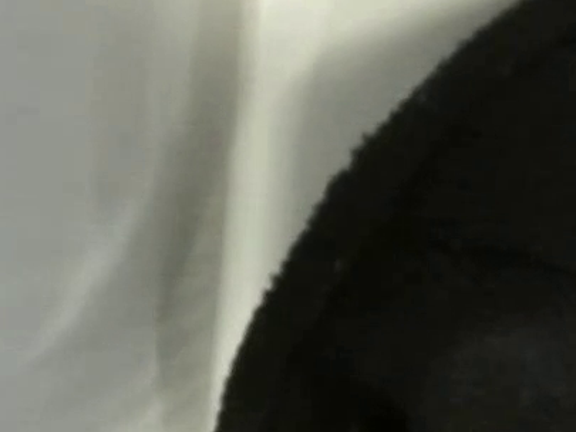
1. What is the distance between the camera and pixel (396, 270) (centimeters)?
Close to 13.5 cm.
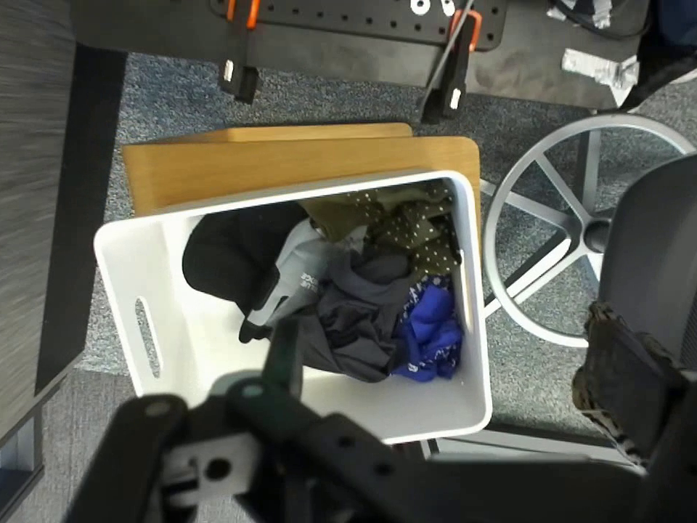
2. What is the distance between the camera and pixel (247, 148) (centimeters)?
Close to 66.9 cm.
